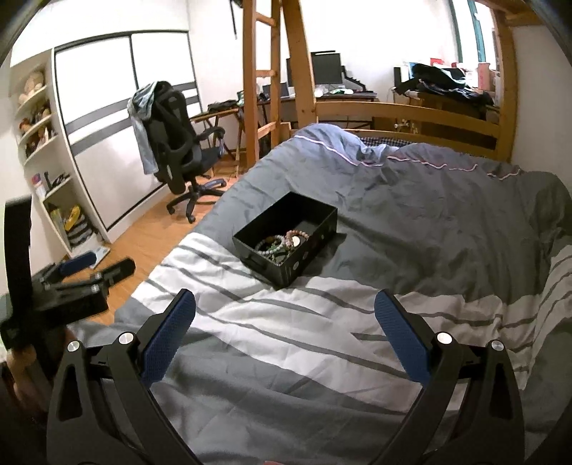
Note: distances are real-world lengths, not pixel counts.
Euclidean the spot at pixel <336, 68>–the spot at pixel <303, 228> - 6 feet.
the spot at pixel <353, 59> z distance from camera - 5 feet.
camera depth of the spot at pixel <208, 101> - 8 feet.
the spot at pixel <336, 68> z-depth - 5 feet.
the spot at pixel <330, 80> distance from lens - 5 feet.
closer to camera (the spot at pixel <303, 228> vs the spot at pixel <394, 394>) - The spot at pixel <394, 394>.
